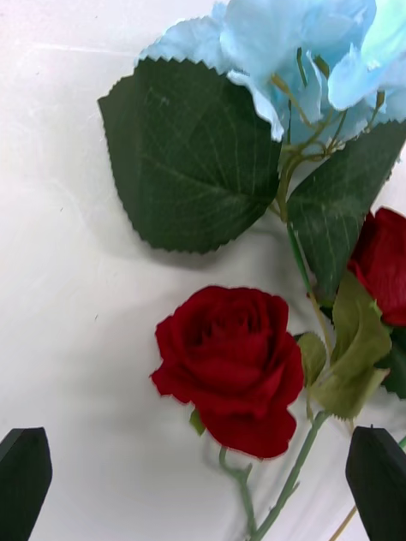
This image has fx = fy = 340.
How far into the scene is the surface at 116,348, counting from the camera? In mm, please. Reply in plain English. The estimated depth of the surface at 116,348 from the camera is 206 mm.
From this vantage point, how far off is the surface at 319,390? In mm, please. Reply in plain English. The camera depth at the surface at 319,390 is 216 mm.
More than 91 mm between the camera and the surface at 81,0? Yes
